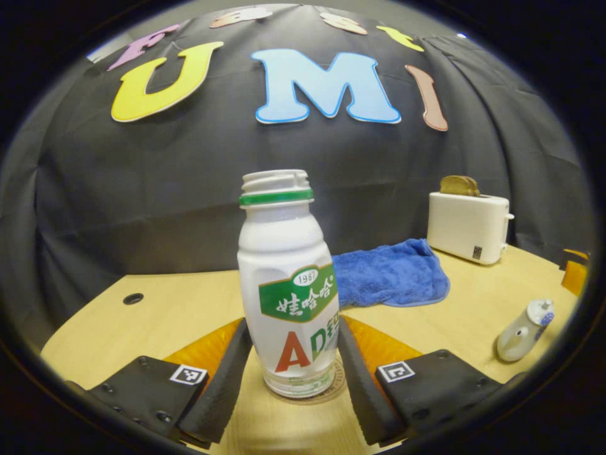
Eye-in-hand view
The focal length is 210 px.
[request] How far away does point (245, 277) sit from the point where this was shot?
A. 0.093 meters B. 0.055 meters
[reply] A. 0.093 meters
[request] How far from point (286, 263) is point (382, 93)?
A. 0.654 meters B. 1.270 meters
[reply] A. 0.654 meters
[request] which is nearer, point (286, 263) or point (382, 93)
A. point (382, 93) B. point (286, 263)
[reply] B. point (286, 263)
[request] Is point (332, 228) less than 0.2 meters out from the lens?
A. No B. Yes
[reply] A. No
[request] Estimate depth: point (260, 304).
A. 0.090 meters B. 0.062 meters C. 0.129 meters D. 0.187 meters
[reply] A. 0.090 meters
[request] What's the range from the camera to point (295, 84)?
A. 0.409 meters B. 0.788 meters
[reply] A. 0.409 meters
